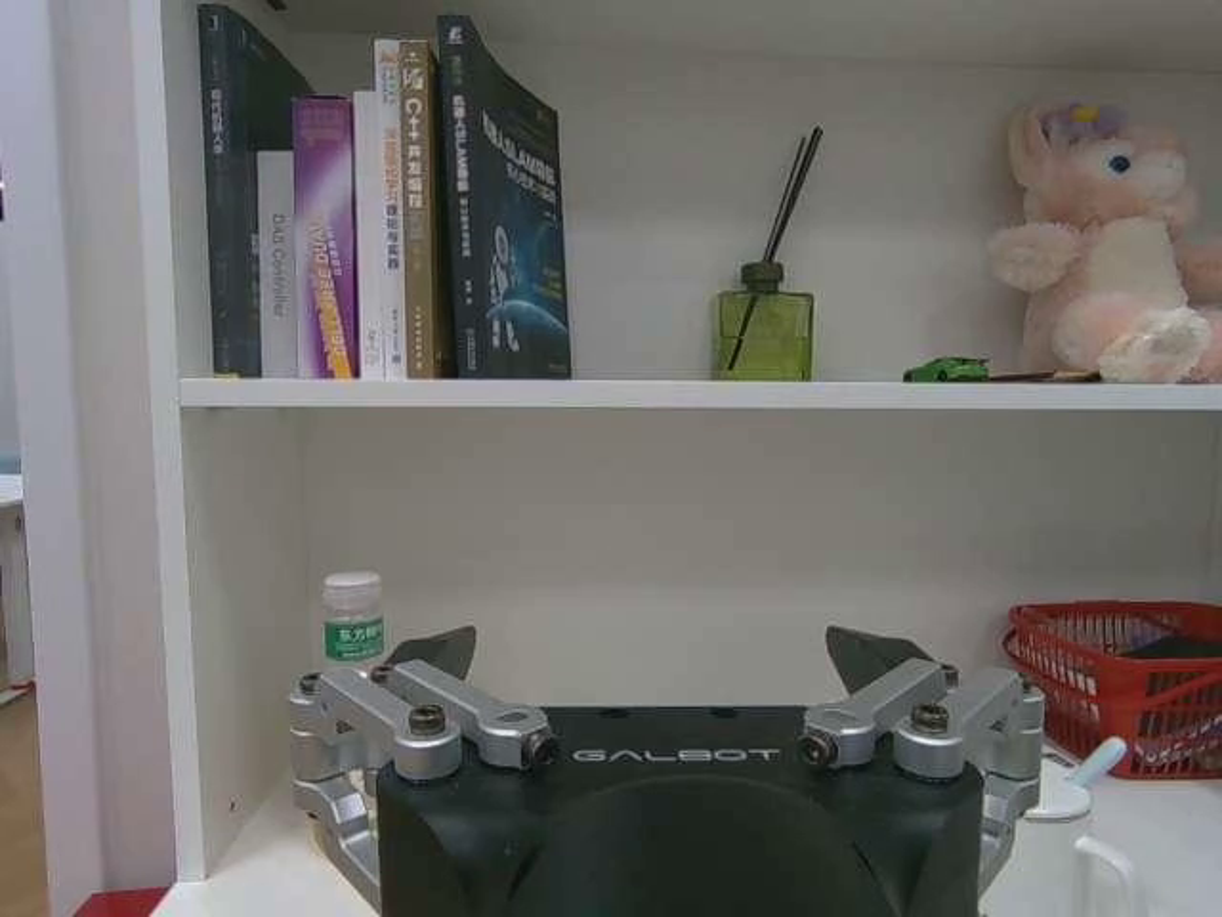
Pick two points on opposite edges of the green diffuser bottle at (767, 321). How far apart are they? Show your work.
Real span ≈ 9.5 cm
Edges: (715, 321), (814, 321)
Span in the image = 814 − 715 = 99 px
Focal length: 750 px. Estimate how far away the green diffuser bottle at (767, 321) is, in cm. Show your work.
Distance from the camera = focal length × real span / span in the image = 750 × 9.5 / 99 = 72.0 cm
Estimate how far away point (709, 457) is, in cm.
76.3
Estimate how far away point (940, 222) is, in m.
0.760
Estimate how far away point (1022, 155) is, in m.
0.712
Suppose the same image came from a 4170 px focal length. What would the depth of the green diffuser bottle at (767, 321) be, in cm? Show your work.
Distance from the camera = focal length × real span / span in the image = 4170 × 9.5 / 99 = 400.2 cm
